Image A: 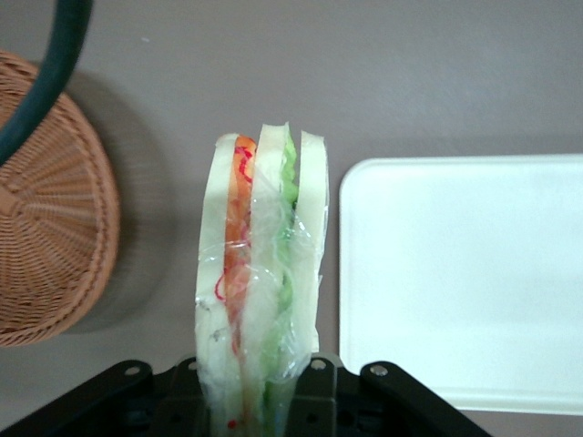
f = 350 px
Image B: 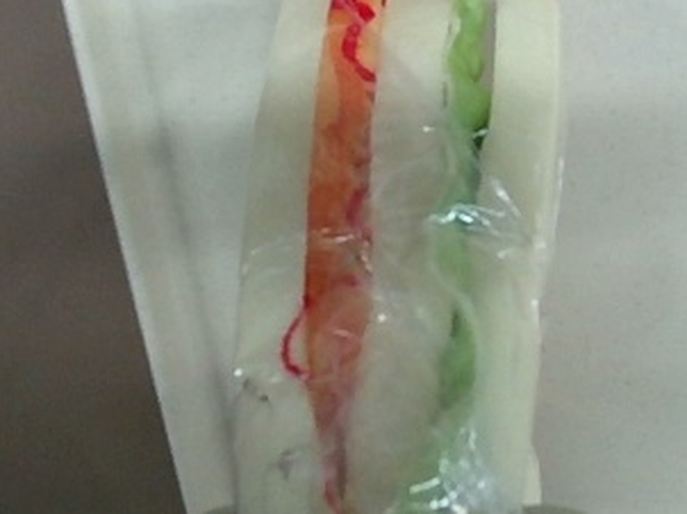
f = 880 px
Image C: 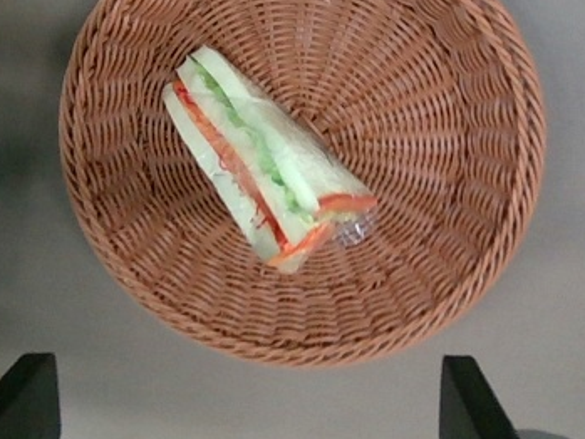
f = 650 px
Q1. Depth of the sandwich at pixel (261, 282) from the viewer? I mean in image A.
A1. Approximately 4.0 inches.

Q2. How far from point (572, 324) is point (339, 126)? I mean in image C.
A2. Approximately 9.1 inches.

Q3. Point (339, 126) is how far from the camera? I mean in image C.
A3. Approximately 16.3 inches.

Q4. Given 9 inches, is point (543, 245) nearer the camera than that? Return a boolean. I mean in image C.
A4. False

